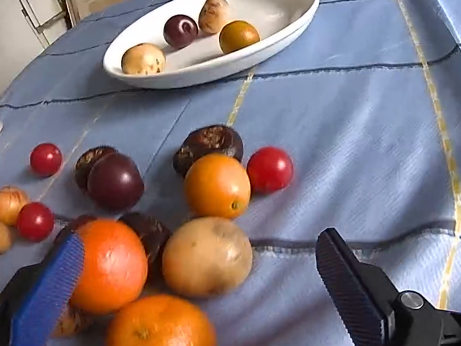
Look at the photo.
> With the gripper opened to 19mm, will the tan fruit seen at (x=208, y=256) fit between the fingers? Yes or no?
No.
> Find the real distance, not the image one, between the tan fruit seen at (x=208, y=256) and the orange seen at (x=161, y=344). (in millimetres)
Approximately 47mm.
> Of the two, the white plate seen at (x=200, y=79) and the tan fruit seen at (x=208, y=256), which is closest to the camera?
The tan fruit.
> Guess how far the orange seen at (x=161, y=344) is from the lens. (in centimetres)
Approximately 10.6cm.
